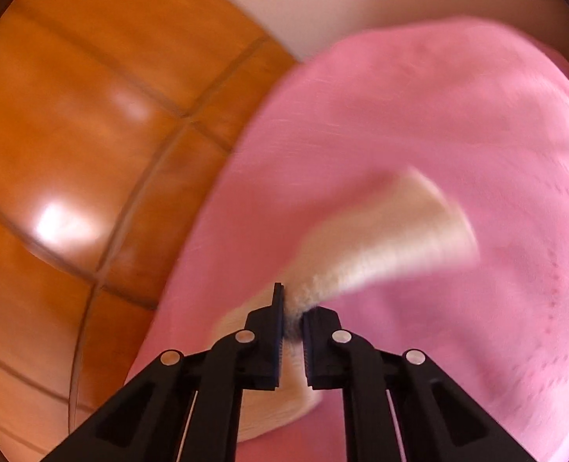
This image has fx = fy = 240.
Estimate the distance from the camera to the spot at (360, 363).
A. 22.4 cm
B. 6.3 cm
C. 11.9 cm
D. 3.3 cm
Answer: B. 6.3 cm
Hey, which is nearer the camera, the spot at (371, 82) or the spot at (456, 95)?
A. the spot at (456, 95)
B. the spot at (371, 82)
Answer: A. the spot at (456, 95)
How far off is the spot at (324, 385) from whoever took this picture?
A. 15.1 cm
B. 4.5 cm
C. 6.7 cm
D. 10.1 cm
Answer: C. 6.7 cm
Next: the spot at (343, 357) or the spot at (432, 348), which is closer to the camera?
A. the spot at (343, 357)
B. the spot at (432, 348)
Answer: A. the spot at (343, 357)
Give me the depth of the spot at (433, 162).
A. 15.8 cm
B. 31.0 cm
C. 60.7 cm
D. 119.0 cm
Answer: A. 15.8 cm
